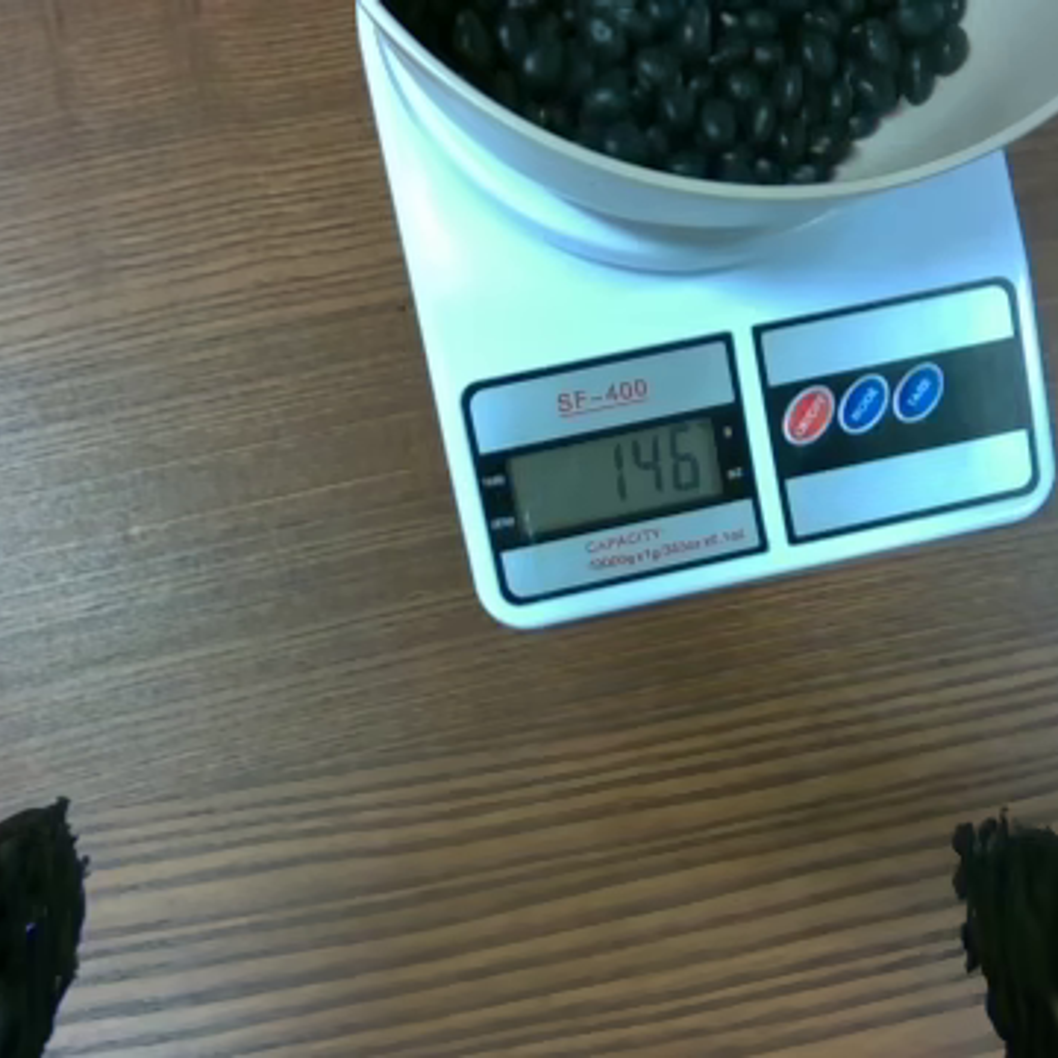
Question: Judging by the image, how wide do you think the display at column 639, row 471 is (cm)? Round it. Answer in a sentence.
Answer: The span of the display at column 639, row 471 from edge to edge is 2 centimeters.

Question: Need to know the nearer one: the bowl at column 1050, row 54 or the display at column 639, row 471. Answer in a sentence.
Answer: Of the bowl at column 1050, row 54 and the display at column 639, row 471, the one in front from the camera's view is the bowl.

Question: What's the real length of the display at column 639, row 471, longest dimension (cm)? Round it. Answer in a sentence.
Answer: The physical length of the display at column 639, row 471 comes to roughly 5 centimeters.

